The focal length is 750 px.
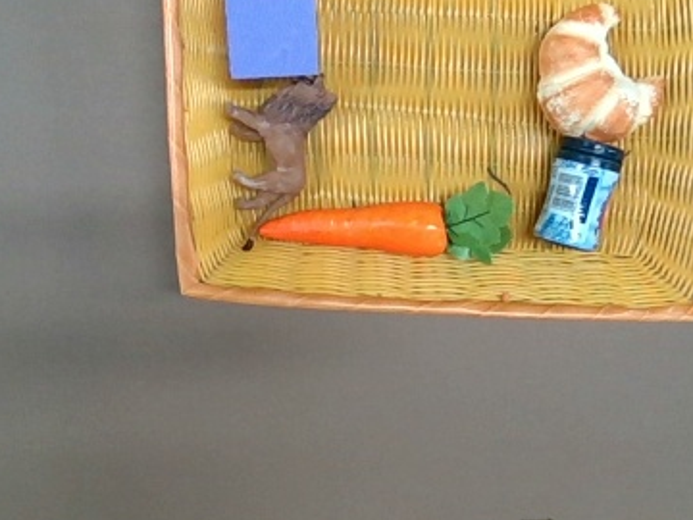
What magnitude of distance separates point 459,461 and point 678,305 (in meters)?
0.216

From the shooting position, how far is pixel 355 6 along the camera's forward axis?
552 mm

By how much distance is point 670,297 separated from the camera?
1.806 feet

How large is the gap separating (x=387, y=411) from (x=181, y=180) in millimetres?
253

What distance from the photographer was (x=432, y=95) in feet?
1.859

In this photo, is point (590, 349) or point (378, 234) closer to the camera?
point (378, 234)

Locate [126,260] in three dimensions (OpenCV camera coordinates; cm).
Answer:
(-17.5, 0.1, 59.3)

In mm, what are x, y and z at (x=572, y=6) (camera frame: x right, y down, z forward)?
(168, -188, 551)

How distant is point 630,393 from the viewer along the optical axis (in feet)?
2.007

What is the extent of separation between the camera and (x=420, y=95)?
1.858 ft

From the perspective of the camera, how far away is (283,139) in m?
0.545

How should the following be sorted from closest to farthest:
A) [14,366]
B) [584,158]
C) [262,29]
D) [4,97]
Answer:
[262,29] → [584,158] → [4,97] → [14,366]

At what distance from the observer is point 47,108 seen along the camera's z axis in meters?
0.573

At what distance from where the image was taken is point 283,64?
0.500m

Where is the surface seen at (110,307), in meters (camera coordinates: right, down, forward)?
(-0.189, 0.038, 0.600)

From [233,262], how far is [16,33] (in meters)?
0.240

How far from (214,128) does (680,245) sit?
35.8 centimetres

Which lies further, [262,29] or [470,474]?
[470,474]

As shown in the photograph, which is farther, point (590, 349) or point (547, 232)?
point (590, 349)

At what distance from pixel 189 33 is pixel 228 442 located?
325 millimetres

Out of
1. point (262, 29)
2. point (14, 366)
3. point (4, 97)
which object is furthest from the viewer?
point (14, 366)

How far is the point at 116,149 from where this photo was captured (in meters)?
0.578

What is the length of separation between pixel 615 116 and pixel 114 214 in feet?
1.259
